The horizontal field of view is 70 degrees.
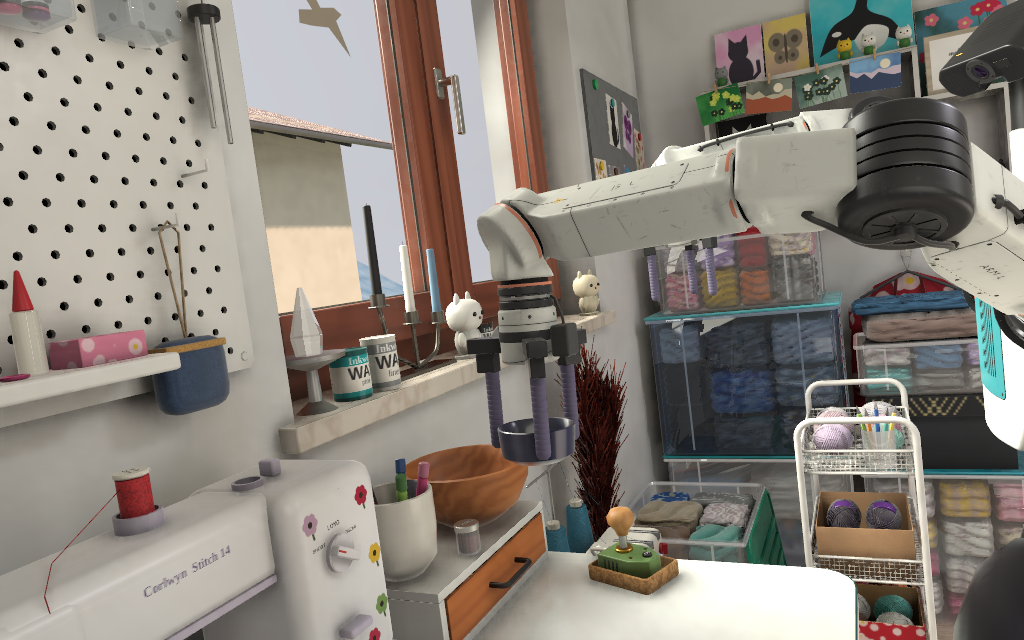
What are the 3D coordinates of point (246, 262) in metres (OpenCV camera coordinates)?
(-0.341, -0.074, 0.936)

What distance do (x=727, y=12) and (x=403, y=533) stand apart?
2.368 meters

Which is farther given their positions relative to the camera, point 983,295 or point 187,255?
point 187,255

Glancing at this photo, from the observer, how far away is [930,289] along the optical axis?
241.2cm

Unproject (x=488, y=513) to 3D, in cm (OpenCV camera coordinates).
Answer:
(-3.3, 27.5, 103.6)

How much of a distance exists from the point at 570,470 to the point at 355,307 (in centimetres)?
82.2

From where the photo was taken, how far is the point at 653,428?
102.61 inches

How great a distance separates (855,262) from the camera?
8.296 feet

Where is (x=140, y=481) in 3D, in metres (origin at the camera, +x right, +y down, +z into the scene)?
(-0.315, 0.137, 0.619)

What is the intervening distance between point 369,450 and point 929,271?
210.9cm

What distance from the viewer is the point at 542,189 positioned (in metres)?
2.127

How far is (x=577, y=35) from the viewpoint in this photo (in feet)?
7.208

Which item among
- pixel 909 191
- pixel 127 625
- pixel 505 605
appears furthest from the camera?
pixel 505 605

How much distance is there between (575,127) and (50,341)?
1700mm

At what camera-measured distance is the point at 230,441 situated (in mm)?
890

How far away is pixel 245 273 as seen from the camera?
933 mm

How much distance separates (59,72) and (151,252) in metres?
0.192

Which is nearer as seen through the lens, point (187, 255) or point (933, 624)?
point (187, 255)

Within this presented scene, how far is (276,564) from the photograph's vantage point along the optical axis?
677 mm

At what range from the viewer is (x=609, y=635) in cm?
89.4

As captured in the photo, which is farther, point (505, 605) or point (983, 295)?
point (505, 605)

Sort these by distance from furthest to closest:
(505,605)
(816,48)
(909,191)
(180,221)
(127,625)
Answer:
(816,48), (505,605), (180,221), (909,191), (127,625)

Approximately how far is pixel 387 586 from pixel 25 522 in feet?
1.314
